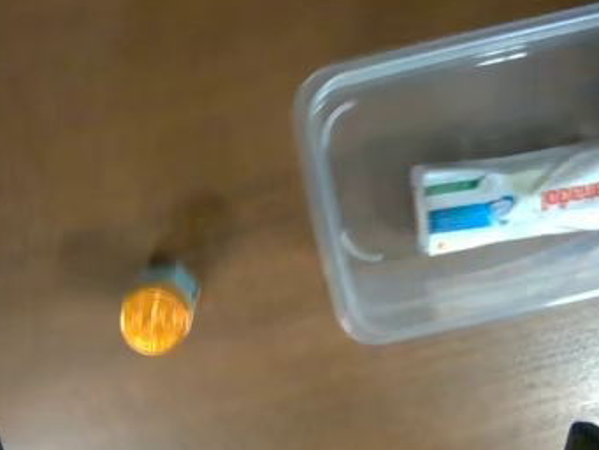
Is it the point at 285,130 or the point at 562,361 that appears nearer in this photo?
the point at 285,130

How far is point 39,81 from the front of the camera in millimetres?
346

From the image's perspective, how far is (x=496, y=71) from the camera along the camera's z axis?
355 mm

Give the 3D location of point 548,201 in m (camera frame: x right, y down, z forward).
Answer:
(0.143, -0.013, 0.331)

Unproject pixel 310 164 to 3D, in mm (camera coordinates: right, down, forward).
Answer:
(6, -33, 320)

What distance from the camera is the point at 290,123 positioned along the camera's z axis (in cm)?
35.7

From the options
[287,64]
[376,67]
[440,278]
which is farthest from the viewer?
[440,278]

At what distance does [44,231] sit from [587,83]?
1.156ft

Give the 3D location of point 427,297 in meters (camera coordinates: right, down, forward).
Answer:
(0.085, 0.048, 0.377)

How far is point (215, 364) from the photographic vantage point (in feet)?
1.237

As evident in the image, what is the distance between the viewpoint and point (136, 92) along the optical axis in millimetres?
350

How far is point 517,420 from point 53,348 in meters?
0.321

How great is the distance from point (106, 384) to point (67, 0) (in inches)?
9.50

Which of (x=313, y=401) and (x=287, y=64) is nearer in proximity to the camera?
(x=287, y=64)

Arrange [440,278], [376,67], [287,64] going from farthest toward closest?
[440,278]
[287,64]
[376,67]

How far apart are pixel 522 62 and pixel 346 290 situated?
18.0 centimetres

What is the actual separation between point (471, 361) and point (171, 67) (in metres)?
0.273

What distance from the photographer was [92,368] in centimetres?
37.3

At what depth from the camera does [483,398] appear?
0.391 metres

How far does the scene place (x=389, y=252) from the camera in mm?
370

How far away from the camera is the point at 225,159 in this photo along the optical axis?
359 mm

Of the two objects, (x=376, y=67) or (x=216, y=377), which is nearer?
(x=376, y=67)

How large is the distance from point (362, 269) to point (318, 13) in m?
0.160
